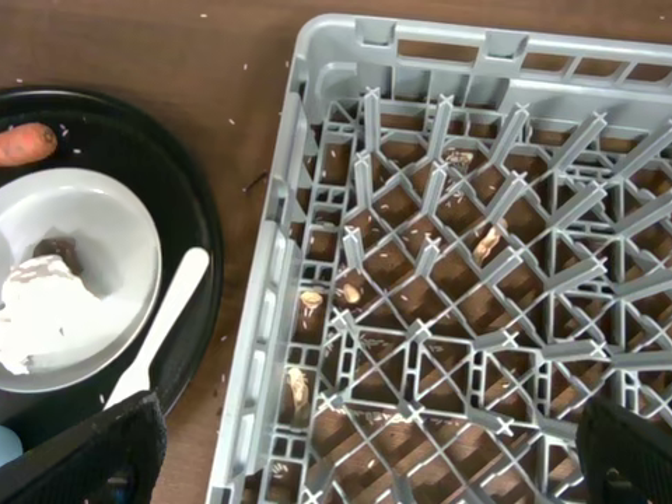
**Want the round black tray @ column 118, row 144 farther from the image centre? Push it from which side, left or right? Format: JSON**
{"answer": "right"}

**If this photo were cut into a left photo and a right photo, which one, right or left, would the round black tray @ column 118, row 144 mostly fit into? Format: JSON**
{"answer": "left"}

